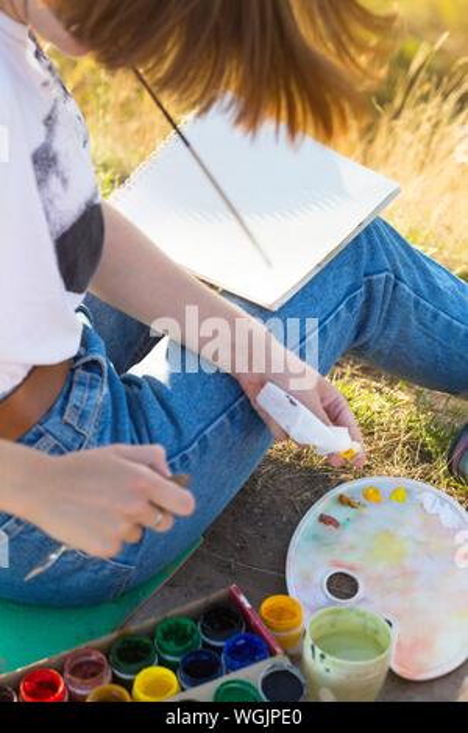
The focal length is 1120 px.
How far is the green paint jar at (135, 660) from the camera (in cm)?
125.1
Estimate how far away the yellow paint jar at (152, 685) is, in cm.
120.6
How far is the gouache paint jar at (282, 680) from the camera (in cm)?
120.5
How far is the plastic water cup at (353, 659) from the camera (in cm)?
125.2
